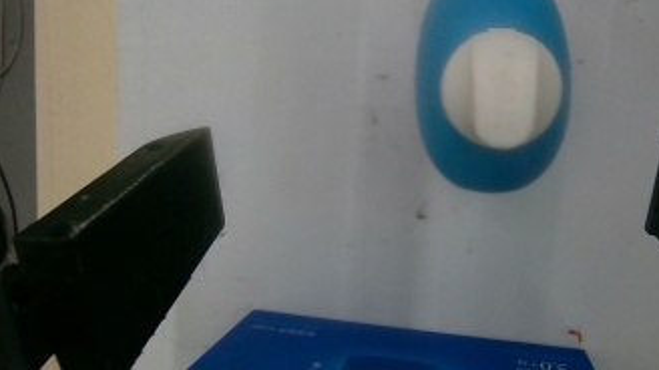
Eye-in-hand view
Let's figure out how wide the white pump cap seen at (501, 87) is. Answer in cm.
About 3.2 centimeters.
